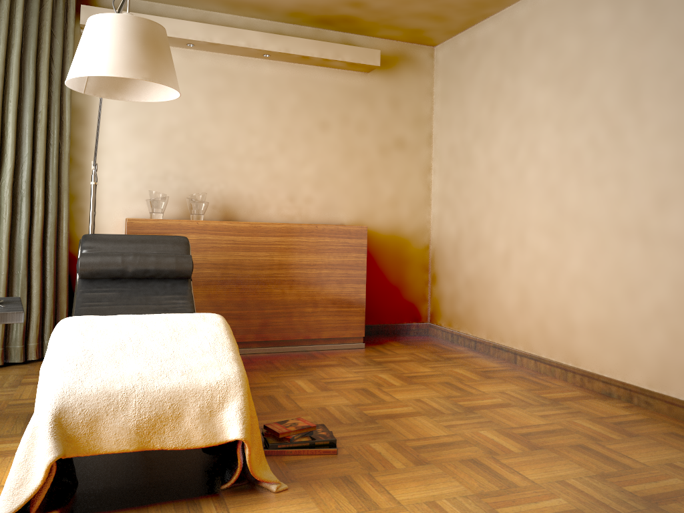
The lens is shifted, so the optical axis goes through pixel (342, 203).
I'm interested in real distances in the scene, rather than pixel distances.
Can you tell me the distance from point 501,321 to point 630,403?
3.73 feet

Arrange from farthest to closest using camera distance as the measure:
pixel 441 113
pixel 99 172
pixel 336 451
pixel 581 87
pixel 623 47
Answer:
1. pixel 441 113
2. pixel 99 172
3. pixel 581 87
4. pixel 623 47
5. pixel 336 451

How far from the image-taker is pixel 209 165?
4.39 m

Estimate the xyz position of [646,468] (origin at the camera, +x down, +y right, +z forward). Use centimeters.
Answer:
(99, 113, 220)

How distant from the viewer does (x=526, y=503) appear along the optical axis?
188 centimetres

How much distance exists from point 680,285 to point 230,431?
2.24 metres

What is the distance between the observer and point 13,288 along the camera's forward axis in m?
3.52

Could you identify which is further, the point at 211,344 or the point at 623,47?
the point at 623,47

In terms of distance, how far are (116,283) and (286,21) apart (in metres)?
2.50

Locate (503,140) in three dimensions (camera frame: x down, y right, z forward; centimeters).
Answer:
(-44, 114, 417)

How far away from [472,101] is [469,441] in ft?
9.18

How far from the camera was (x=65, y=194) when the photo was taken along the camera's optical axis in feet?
12.5

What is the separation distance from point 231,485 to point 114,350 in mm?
585

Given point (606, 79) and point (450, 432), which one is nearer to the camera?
point (450, 432)

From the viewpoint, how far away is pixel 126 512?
175 centimetres

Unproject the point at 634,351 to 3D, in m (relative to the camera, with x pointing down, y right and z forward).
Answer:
(0.77, 1.52, 3.06)

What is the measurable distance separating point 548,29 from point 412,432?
2654mm

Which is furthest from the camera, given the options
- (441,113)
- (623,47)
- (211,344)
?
(441,113)

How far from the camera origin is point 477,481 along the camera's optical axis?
2.04 meters

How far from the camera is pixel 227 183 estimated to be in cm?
443

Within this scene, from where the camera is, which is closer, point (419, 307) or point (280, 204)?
point (280, 204)

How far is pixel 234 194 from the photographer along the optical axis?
4.45 meters

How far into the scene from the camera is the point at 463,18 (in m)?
4.43
